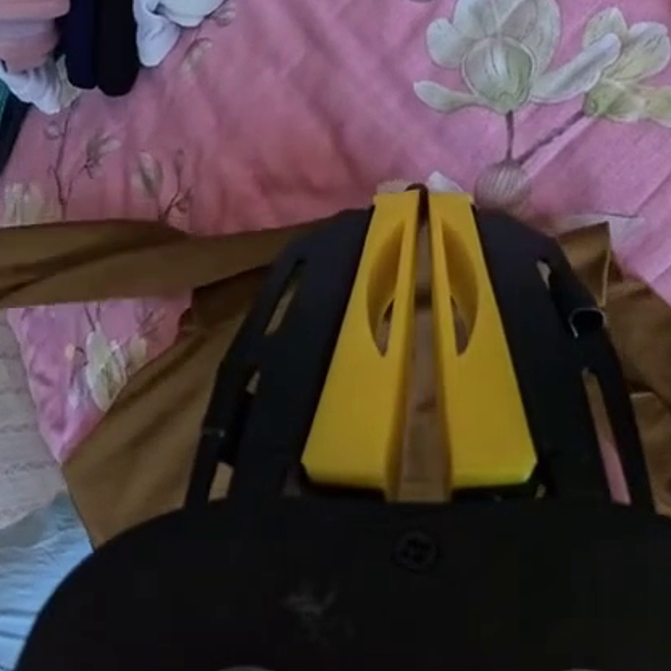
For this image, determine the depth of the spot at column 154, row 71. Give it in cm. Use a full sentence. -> In this image, the depth of the spot at column 154, row 71 is roughly 33.7 cm.
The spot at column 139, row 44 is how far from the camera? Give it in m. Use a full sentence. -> The spot at column 139, row 44 lies at roughly 0.316 m from the camera.
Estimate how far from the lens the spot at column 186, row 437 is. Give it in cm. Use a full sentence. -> The distance between the lens and the spot at column 186, row 437 is 32.8 cm.
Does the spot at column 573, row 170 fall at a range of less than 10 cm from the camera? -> no
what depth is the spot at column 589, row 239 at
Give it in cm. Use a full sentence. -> Measured from the camera, the spot at column 589, row 239 is 18.5 cm away.
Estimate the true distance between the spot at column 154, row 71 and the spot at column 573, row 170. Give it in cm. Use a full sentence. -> Measured point to point, the spot at column 154, row 71 and the spot at column 573, row 170 are 35.1 cm apart.
